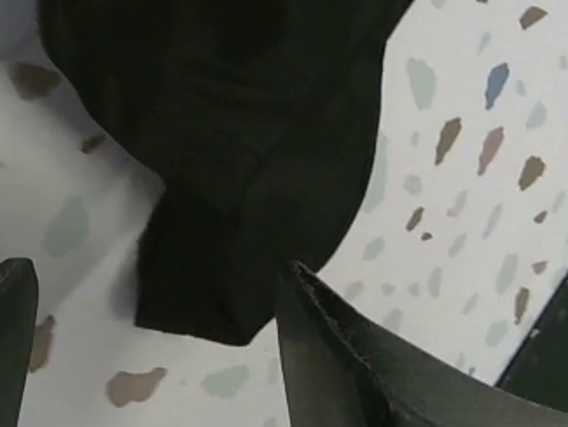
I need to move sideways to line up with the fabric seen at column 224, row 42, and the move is 0.015 metres right.
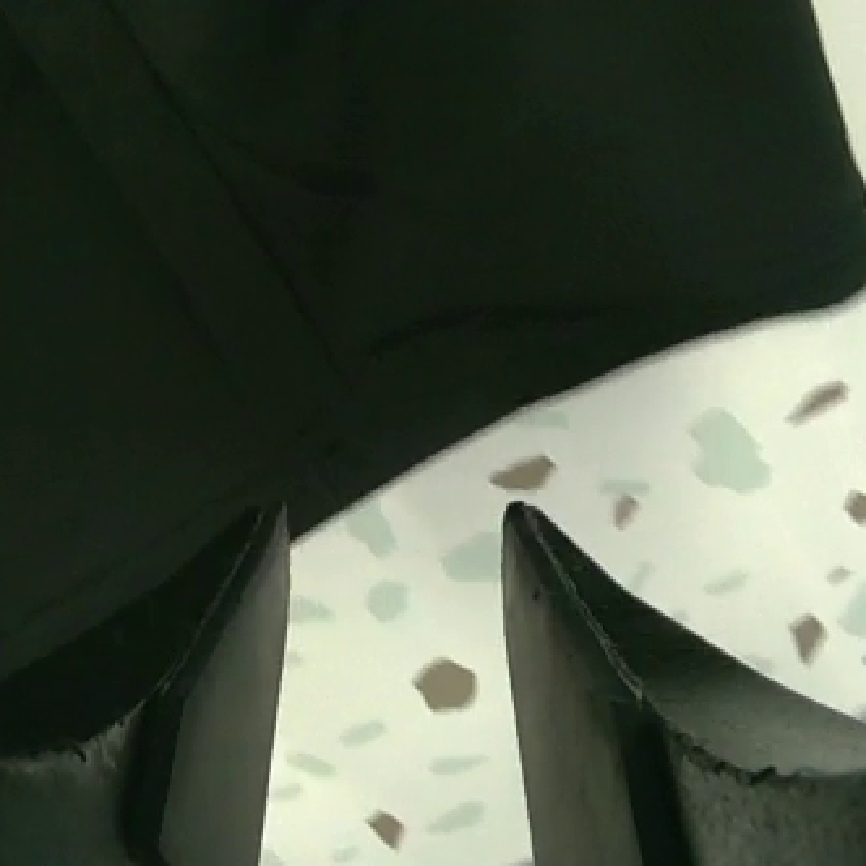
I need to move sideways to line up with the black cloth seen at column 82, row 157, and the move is 0.047 metres left.
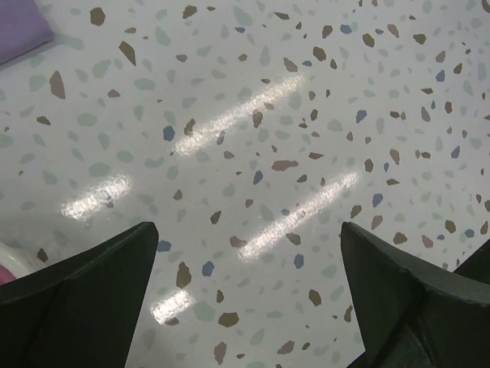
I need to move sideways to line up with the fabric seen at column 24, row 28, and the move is 0.205 metres left.
